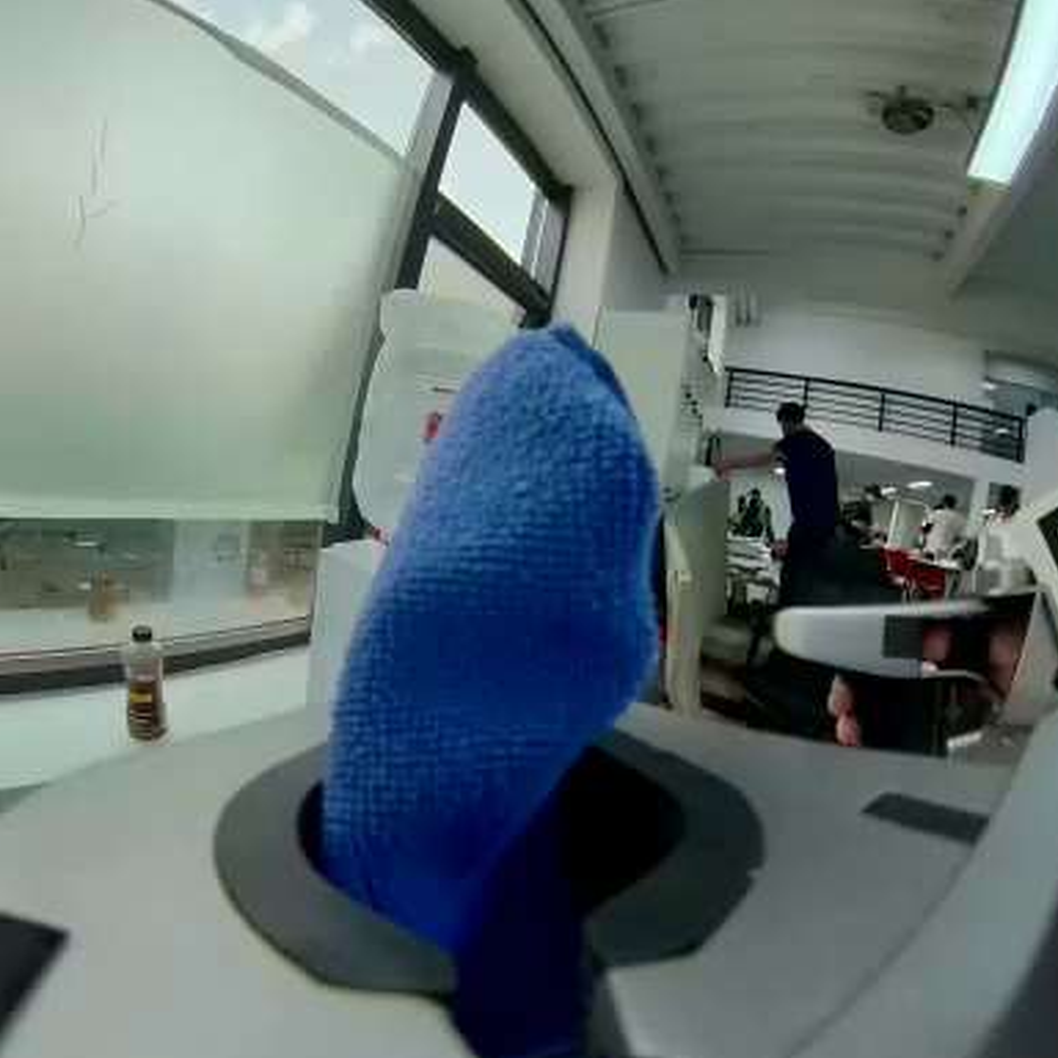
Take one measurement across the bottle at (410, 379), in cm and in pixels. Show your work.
Actual size ≈ 35.4 cm
Edge pixels: (352, 478), (457, 300)
Size in pixels = √((457 − 352)² + (478 − 300)²) = 207 px
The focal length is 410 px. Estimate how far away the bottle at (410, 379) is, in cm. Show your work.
Distance from the camera = focal length × actual size / size in pixels = 410 × 35.4 / 207 = 70.1 cm
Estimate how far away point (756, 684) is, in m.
1.360
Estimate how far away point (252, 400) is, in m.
1.025
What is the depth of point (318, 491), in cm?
126.0
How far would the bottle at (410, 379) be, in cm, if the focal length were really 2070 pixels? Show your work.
Distance from the camera = focal length × actual size / size in pixels = 2070 × 35.4 / 207 = 354.0 cm
